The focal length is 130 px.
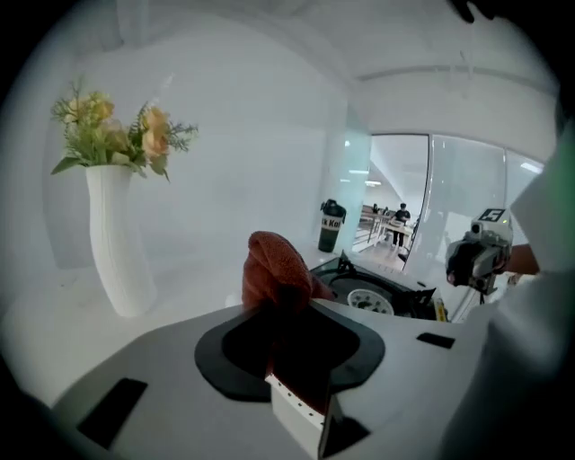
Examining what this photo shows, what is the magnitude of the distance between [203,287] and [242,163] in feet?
2.589

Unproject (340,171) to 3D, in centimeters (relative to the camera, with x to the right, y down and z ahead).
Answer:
(62.1, -70.0, 142.7)

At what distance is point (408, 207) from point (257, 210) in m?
4.178

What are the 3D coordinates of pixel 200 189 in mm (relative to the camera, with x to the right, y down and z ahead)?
(-493, -248, 692)

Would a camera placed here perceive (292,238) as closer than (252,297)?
No

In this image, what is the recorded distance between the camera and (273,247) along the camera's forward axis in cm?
10.0

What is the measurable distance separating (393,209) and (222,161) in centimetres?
436.6

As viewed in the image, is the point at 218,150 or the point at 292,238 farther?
the point at 292,238

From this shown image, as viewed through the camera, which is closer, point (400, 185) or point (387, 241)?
point (400, 185)

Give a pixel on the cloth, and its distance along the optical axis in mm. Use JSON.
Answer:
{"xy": [275, 269], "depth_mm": 93}

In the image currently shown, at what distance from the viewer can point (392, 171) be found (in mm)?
2470

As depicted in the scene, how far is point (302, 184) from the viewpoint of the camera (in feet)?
3.810

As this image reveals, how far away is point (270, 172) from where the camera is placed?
94.4cm

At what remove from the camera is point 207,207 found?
742 millimetres

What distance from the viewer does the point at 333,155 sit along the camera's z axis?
4.251 ft

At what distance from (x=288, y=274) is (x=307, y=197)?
4.013ft

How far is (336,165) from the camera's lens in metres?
1.361

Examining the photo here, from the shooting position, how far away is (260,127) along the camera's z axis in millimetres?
781
